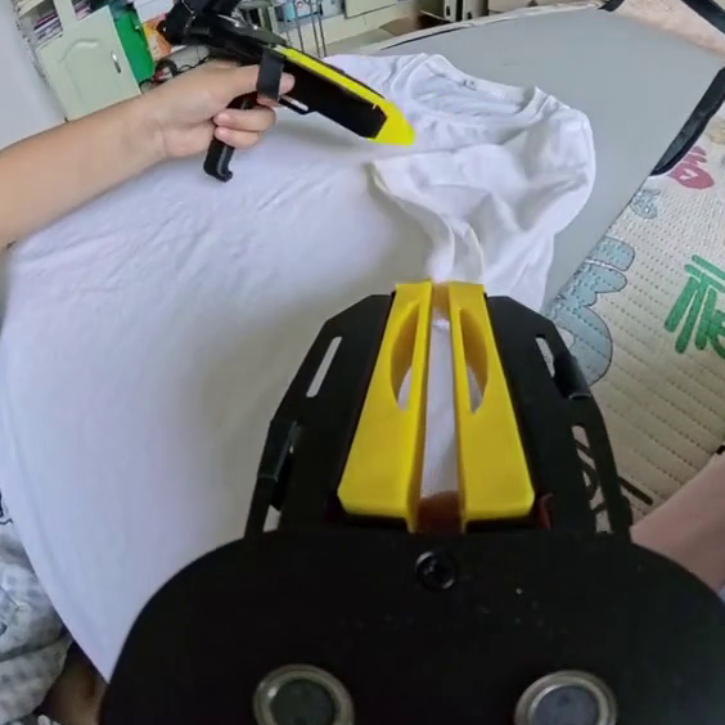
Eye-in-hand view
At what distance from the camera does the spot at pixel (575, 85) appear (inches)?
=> About 14.1 in.
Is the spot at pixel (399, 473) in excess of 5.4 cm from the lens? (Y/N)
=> Y.
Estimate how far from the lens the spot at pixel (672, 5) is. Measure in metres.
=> About 0.483 m.
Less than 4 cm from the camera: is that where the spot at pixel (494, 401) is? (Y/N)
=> N.
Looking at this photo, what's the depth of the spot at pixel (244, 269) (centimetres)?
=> About 27.9 cm.
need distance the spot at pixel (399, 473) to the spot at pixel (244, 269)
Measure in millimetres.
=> About 251 mm.
